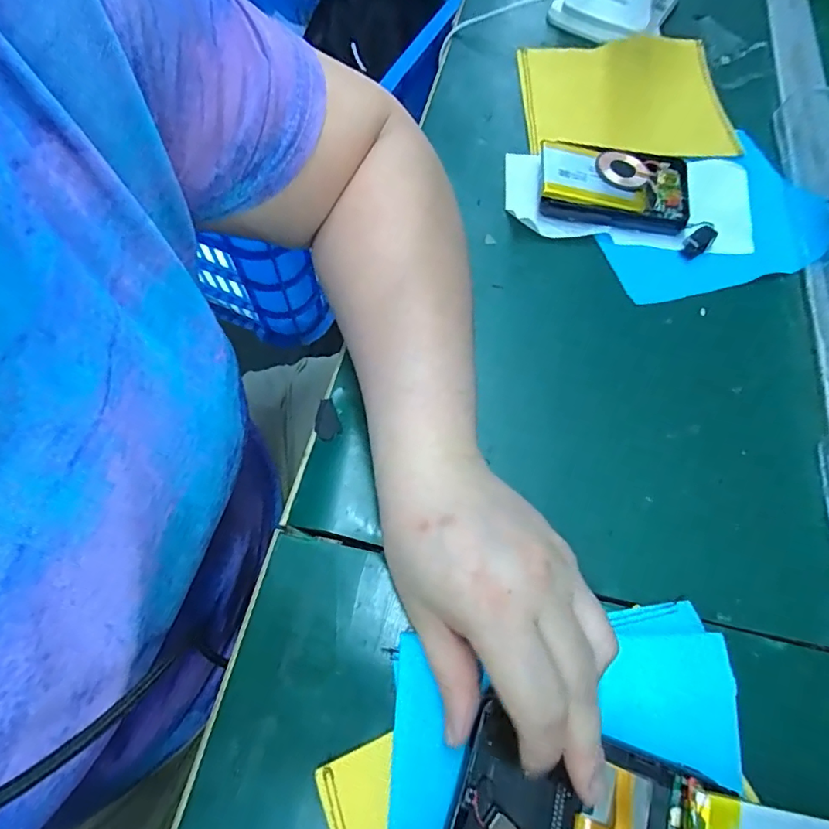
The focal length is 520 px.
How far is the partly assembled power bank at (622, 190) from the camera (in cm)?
39.2
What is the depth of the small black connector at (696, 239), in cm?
37.3
